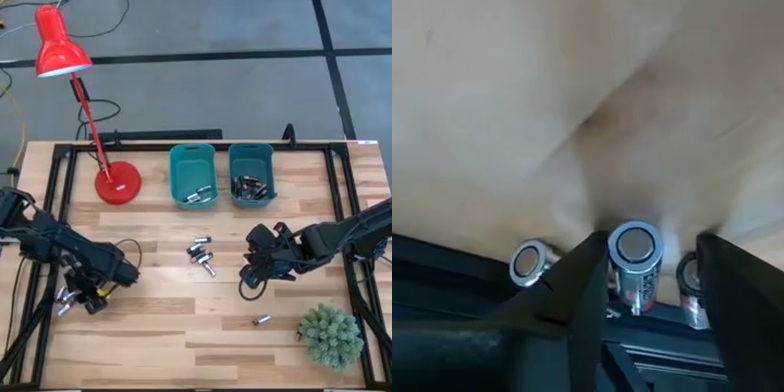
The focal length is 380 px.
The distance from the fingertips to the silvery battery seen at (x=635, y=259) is 1 centimetre.
